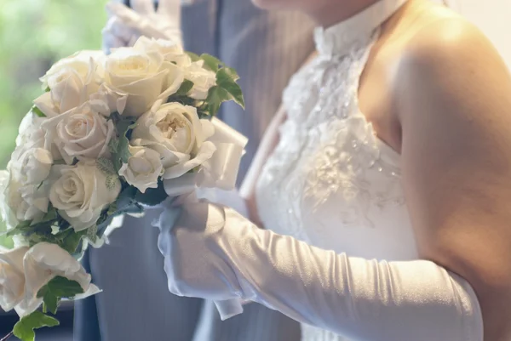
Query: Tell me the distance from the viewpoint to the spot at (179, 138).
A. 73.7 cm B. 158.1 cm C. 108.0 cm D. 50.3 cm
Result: A
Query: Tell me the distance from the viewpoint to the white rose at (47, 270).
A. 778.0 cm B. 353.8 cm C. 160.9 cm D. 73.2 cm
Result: D
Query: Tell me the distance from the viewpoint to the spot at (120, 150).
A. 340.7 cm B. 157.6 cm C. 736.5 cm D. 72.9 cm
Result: D
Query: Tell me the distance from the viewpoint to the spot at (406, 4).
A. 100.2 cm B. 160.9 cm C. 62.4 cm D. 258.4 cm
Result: A
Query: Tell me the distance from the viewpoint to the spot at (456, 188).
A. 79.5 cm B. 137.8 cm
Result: A
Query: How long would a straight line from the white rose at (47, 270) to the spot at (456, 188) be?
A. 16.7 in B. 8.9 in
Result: A
